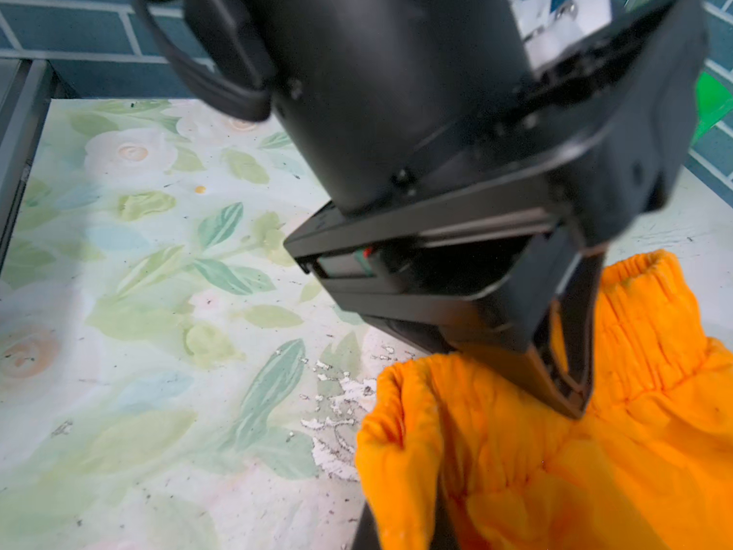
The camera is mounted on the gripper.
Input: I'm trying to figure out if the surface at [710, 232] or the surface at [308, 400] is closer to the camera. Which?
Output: The surface at [308, 400], it seems.
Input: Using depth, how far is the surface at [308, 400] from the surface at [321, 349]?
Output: 3.0cm or so.
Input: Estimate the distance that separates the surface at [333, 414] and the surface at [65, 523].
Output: Roughly 12.0cm.
